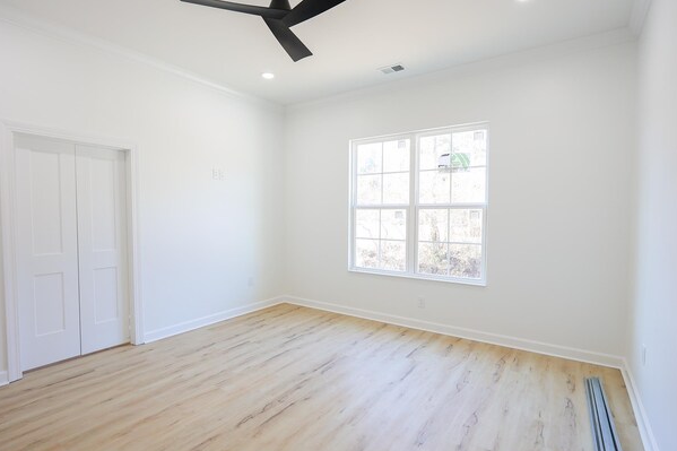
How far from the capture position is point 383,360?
3278 millimetres

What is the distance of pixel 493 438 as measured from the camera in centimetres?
213

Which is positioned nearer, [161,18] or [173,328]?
[161,18]

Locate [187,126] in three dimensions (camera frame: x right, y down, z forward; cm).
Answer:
(-174, -114, 408)

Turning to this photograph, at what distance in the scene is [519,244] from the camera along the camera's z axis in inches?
139

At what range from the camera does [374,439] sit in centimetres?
211

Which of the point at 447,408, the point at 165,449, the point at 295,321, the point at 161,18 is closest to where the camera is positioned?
the point at 165,449

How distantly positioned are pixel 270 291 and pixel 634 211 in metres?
4.25

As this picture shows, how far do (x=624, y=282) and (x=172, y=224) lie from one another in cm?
446

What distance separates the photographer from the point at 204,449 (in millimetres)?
2014

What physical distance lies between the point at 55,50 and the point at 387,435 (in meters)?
4.00

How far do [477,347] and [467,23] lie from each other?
118 inches

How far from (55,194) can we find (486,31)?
13.3ft

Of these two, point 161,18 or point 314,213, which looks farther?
point 314,213

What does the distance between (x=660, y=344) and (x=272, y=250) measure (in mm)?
4297

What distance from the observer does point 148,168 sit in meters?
3.73

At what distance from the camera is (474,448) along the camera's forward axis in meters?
2.03

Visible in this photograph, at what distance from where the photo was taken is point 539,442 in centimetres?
208

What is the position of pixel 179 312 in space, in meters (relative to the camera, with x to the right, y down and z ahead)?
(-1.82, 1.00, 4.01)

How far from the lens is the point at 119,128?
11.4ft

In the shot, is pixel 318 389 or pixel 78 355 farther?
pixel 78 355

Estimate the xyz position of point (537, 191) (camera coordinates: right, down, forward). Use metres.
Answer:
(1.93, -0.33, 3.44)

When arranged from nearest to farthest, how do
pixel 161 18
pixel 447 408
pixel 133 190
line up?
pixel 447 408 < pixel 161 18 < pixel 133 190
